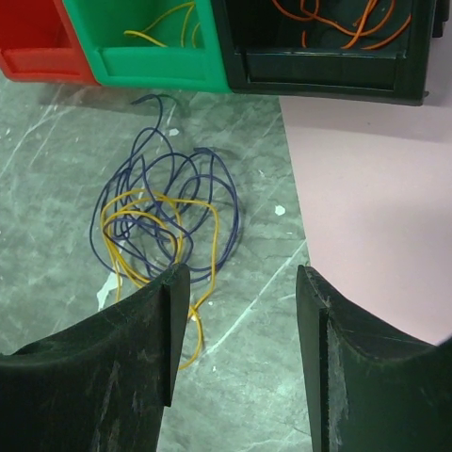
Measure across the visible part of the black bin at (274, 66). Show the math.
Real size ≈ 11.6 cm
Edge pixels: (222, 52), (427, 52)
Size in pixels = 427 - 222 = 205 px
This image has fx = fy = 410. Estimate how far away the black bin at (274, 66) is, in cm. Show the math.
Distance from the camera = focal length * real size / size in pixels = 410 * 11.6 / 205 = 23.2 cm
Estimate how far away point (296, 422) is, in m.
0.245
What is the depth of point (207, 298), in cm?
28.4
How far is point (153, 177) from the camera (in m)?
0.321
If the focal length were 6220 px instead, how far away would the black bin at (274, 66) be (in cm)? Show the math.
Distance from the camera = focal length * real size / size in pixels = 6220 * 11.6 / 205 = 352.0 cm
